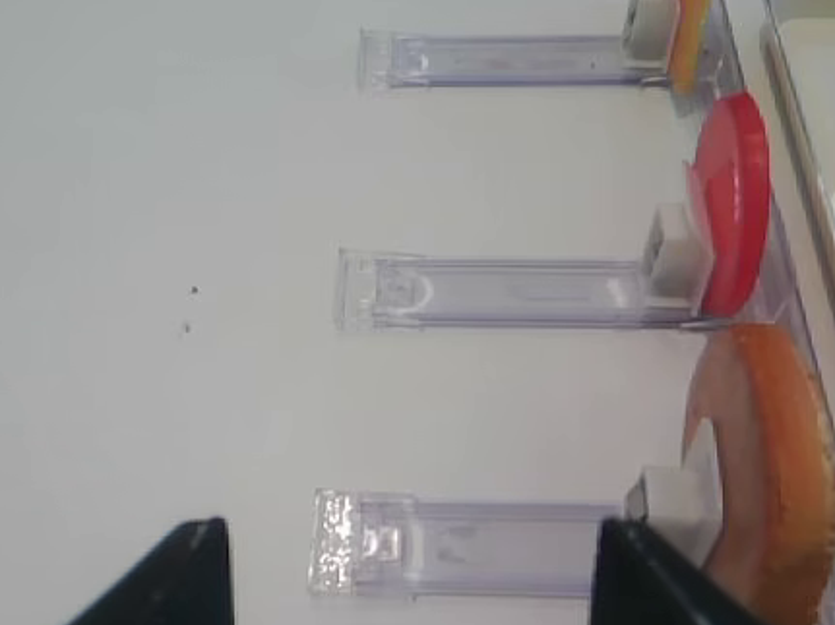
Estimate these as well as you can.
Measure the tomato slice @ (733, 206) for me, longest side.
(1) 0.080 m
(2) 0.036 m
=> 1
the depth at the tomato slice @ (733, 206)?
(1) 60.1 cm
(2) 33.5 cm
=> 2
